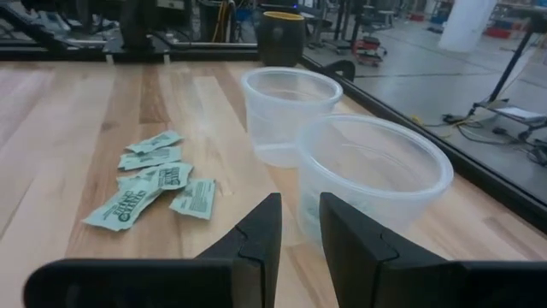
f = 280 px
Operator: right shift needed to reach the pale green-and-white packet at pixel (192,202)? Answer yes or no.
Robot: no
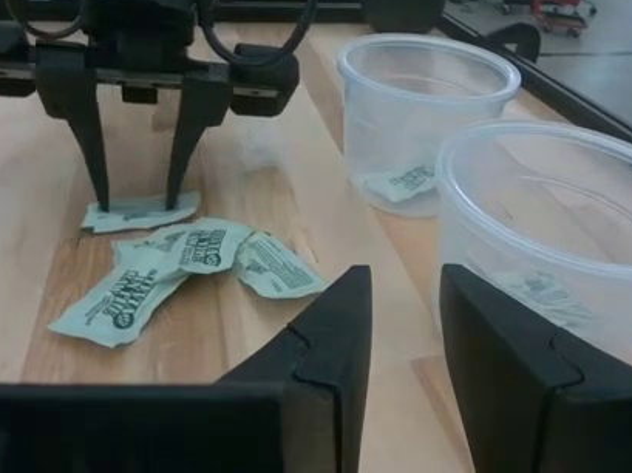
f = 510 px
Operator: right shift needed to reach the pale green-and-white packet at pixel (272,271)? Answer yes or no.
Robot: no
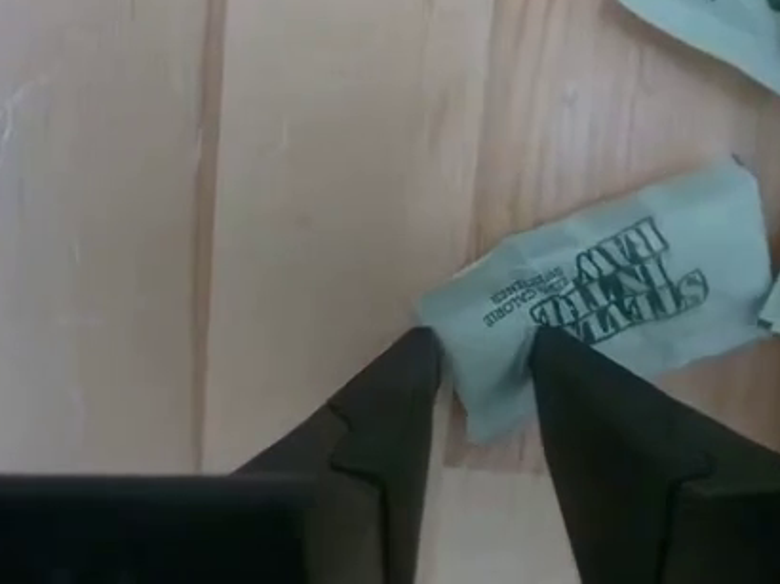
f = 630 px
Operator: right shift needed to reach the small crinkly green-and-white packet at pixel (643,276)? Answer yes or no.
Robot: yes
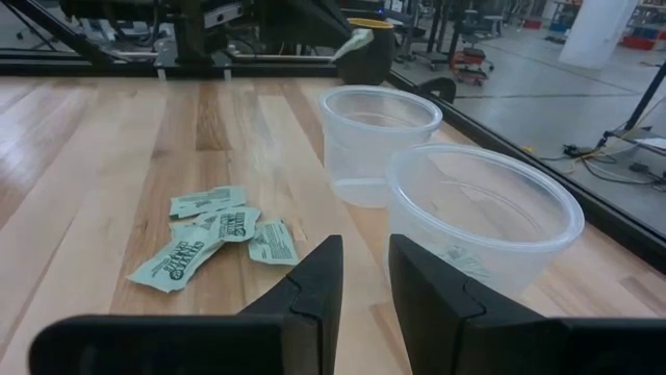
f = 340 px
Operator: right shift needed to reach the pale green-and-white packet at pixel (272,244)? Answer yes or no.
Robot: no
